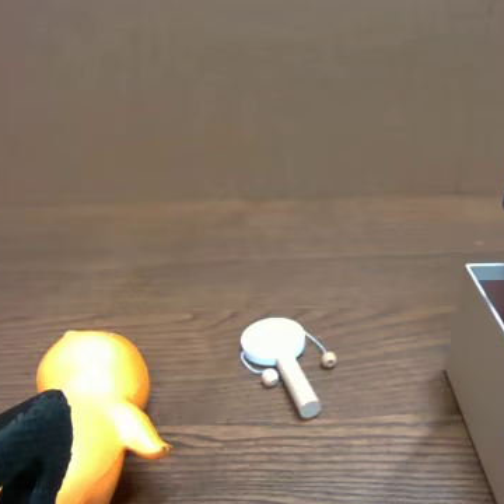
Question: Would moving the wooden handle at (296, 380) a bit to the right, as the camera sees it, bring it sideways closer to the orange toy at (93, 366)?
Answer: No.

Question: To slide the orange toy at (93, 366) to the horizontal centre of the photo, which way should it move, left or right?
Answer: Right.

